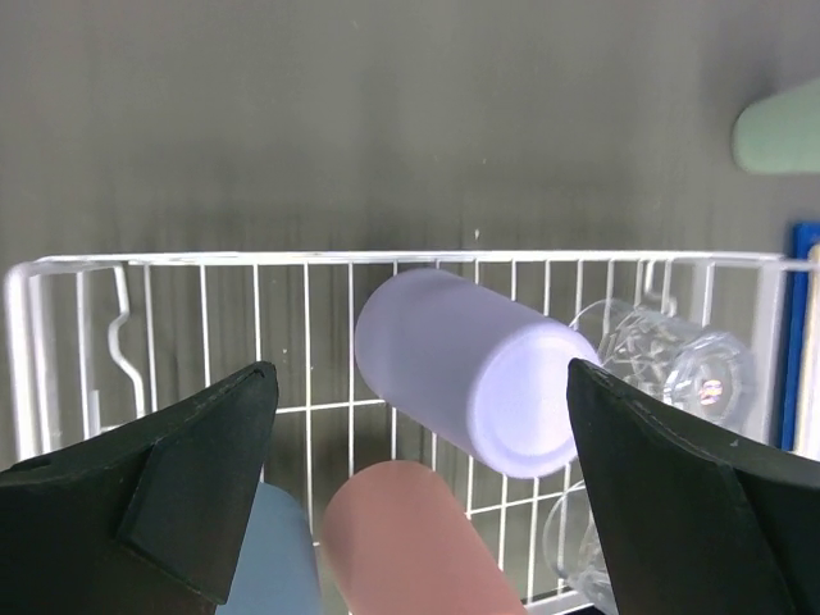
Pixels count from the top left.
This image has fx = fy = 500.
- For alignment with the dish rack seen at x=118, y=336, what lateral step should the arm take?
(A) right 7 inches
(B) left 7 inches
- B
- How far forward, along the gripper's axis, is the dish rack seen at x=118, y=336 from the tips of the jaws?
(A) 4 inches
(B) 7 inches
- A
